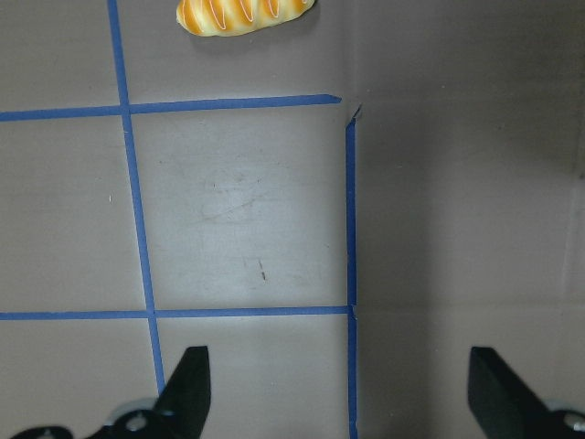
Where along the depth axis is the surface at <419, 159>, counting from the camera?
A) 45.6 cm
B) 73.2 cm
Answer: A) 45.6 cm
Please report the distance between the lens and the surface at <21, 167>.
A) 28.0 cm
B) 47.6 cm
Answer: B) 47.6 cm
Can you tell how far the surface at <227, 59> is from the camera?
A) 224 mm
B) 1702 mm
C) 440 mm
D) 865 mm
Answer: C) 440 mm
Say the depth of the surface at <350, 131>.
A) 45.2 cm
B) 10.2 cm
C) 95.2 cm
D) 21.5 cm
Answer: A) 45.2 cm
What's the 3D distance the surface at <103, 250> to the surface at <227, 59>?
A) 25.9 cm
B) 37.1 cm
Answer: A) 25.9 cm
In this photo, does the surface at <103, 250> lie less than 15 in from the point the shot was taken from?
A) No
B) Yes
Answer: A) No
